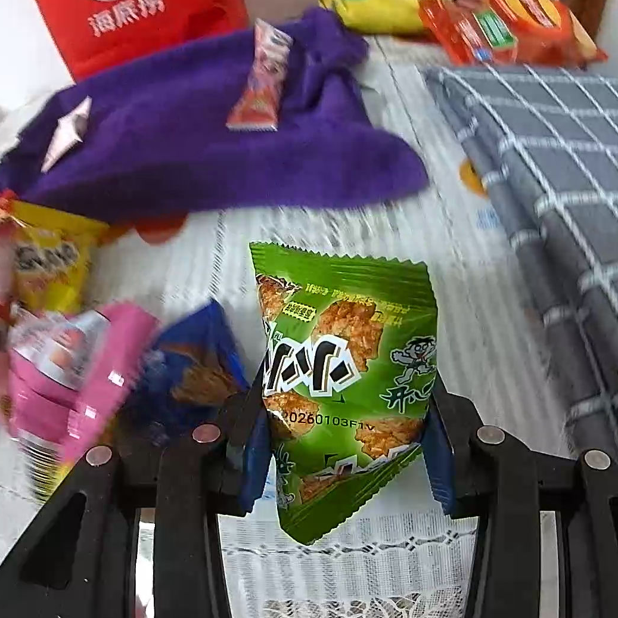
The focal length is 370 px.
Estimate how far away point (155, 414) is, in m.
0.128
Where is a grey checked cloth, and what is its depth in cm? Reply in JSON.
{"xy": [601, 176], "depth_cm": 16.7}
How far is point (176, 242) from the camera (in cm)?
19.3
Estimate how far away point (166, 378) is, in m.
0.135
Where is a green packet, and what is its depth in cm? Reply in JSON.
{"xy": [349, 366], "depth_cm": 8.3}
